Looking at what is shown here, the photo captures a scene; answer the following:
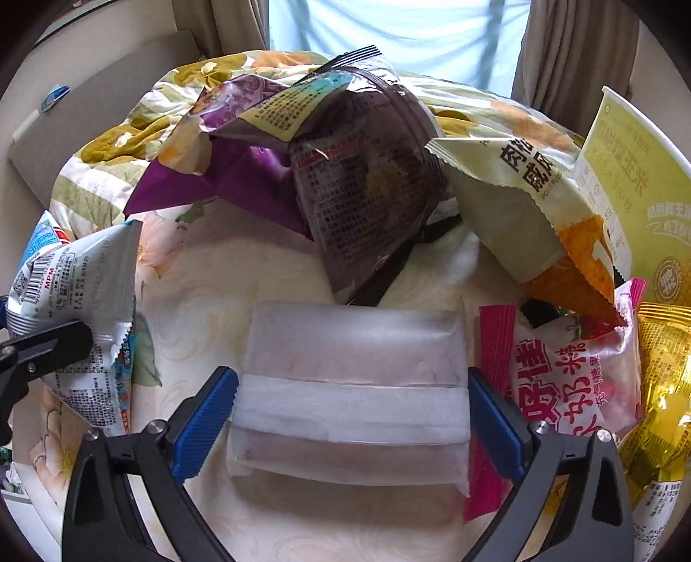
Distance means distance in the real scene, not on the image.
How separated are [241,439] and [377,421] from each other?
2.01 inches

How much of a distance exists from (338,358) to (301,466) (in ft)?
0.142

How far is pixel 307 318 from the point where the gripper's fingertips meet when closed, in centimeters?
4.0

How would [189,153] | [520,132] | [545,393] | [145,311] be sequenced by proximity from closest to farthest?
[545,393] → [189,153] → [145,311] → [520,132]

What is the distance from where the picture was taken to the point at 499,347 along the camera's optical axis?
9.3 centimetres

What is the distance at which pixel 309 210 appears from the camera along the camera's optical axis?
0.106 metres

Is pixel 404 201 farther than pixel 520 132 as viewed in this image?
No

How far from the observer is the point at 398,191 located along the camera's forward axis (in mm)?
110

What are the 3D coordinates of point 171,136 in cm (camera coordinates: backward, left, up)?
(-10.8, 10.0, 9.1)

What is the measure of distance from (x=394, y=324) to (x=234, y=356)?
77 millimetres

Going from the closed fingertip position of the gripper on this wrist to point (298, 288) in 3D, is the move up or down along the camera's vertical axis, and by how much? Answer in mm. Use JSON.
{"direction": "up", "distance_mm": 39}

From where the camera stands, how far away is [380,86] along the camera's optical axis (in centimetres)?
8.7

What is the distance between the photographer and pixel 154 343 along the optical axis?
0.121 meters

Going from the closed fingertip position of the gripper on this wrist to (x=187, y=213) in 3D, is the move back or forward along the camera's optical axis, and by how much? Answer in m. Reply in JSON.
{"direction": "forward", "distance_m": 0.034}

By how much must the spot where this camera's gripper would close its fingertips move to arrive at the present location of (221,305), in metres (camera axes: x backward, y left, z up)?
(-0.001, 0.066, 0.030)

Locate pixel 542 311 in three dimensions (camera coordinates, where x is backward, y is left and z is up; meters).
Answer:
(-0.109, -0.103, -0.009)

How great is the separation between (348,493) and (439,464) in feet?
0.138

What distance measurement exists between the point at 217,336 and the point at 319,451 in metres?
0.078

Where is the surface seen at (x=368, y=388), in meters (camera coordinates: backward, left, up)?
(-0.087, -0.008, -0.033)

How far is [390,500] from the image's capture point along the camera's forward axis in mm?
86

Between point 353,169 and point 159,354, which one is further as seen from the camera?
point 159,354

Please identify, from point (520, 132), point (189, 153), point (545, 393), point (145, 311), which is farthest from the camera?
point (520, 132)

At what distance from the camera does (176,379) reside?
11.3 cm

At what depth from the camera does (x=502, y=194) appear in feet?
0.260

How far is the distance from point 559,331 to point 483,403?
0.139ft

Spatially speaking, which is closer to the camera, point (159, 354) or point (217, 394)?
point (217, 394)

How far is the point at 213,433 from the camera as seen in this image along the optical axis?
0.253 feet
